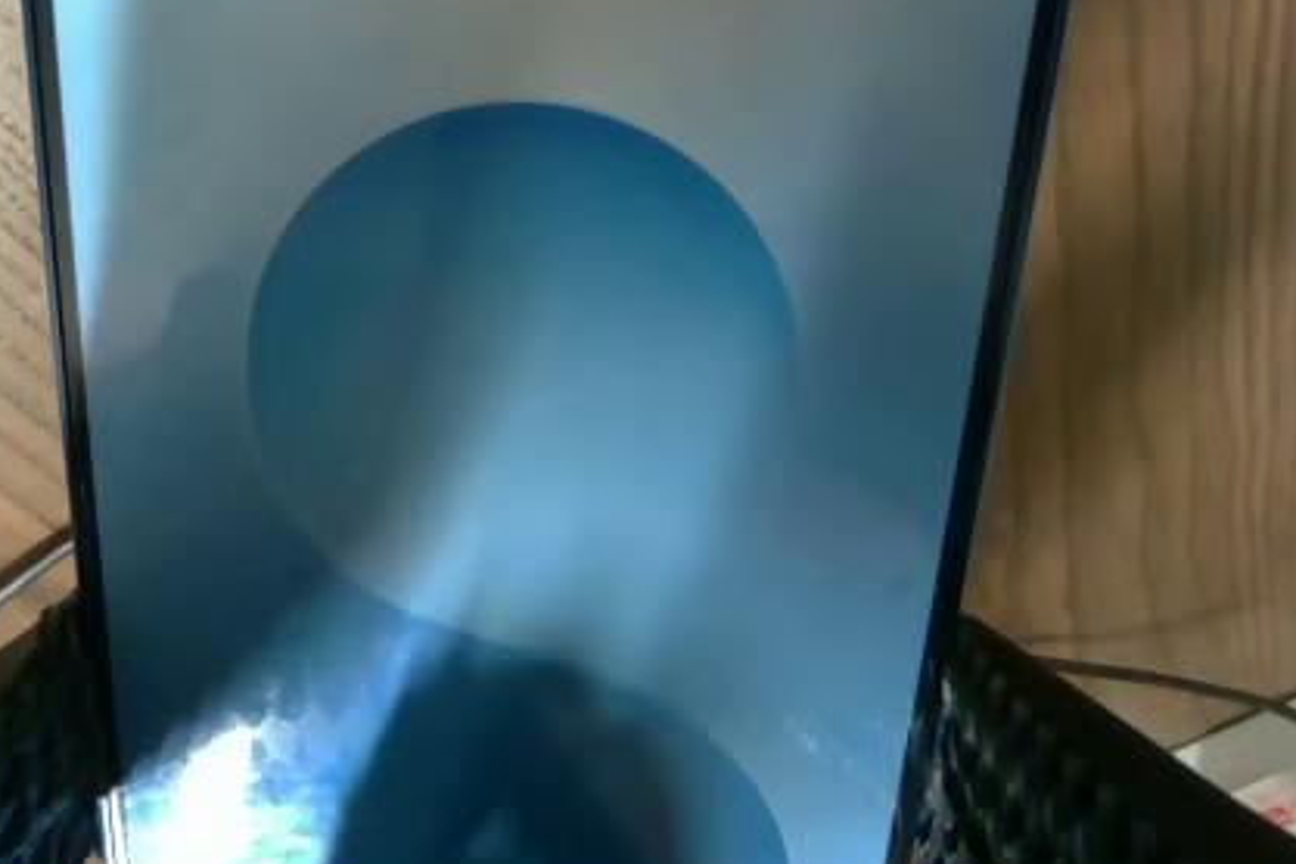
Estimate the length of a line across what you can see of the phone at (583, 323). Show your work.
True size: about 7.6 cm
Opposite edges: (57, 323), (1008, 323)
Size in pixels = 1008 - 57 = 951 px
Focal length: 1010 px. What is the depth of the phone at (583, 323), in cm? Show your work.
Distance = focal length * true size / size in pixels = 1010 * 7.6 / 951 = 8.1 cm
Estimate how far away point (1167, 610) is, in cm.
35.3
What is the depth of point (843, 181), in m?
0.076
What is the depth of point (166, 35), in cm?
7.4
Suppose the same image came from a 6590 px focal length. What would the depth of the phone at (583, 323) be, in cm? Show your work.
Distance = focal length * true size / size in pixels = 6590 * 7.6 / 951 = 52.7 cm
